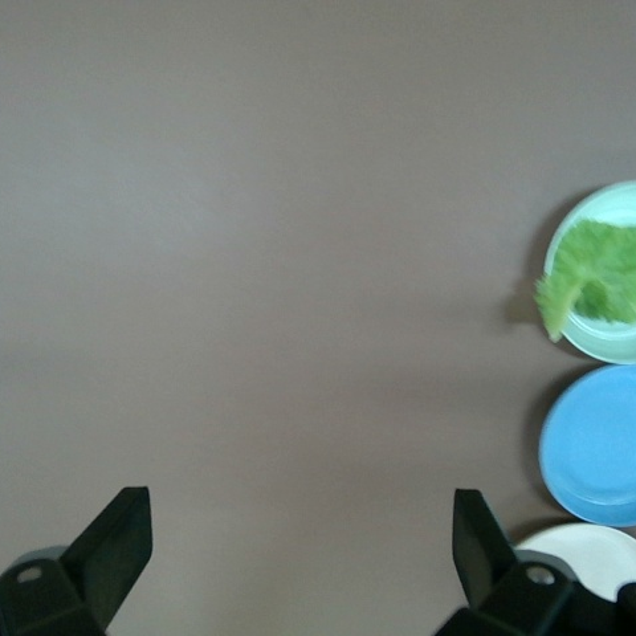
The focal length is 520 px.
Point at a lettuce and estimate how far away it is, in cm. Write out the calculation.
Location: (604, 277)
Edges: (584, 220), (607, 320)
Apparent size = √((607 − 584)² + (320 − 220)²) = 103 px
True size ≈ 11.5 cm
Distance = focal length × true size ÷ apparent size = 520 × 11.5 ÷ 103 = 58.1 cm
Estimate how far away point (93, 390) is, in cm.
58.2
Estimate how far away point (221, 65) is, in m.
0.536
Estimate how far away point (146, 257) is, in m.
0.562
